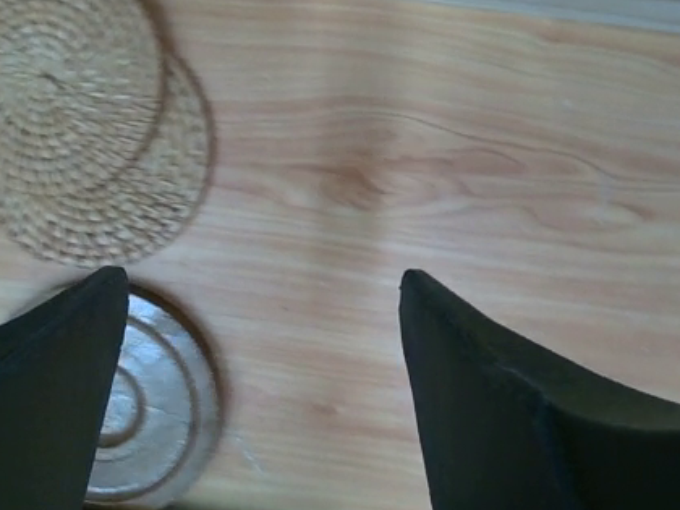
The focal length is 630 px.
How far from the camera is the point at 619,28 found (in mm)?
254

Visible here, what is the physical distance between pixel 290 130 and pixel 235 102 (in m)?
0.026

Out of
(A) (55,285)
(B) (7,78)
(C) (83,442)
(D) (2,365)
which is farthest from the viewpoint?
(A) (55,285)

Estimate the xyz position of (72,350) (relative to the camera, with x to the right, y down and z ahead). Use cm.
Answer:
(-4.7, 1.7, 10.8)

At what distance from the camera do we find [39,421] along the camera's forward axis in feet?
0.314

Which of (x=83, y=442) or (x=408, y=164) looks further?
(x=408, y=164)

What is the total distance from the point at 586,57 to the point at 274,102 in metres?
0.128

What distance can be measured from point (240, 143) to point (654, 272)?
181 mm

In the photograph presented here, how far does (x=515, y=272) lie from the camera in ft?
0.897

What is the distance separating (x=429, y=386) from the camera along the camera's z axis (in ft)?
0.397

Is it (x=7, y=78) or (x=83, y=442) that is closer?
(x=83, y=442)

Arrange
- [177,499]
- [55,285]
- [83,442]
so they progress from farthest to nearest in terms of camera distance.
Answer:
1. [177,499]
2. [55,285]
3. [83,442]

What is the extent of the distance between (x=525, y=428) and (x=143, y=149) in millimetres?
218

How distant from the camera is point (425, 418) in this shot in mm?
127

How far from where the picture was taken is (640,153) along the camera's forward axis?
0.264 meters

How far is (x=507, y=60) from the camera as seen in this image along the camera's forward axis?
10.08 inches

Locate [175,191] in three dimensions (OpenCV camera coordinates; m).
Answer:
(-0.069, -0.027, 0.260)

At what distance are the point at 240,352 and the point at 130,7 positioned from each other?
154mm

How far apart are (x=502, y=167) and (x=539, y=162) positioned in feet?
0.050

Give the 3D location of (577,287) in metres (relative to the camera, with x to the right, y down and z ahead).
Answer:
(0.099, 0.013, 0.275)

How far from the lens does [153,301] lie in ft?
0.883

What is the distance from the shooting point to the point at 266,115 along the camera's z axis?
25.6 cm
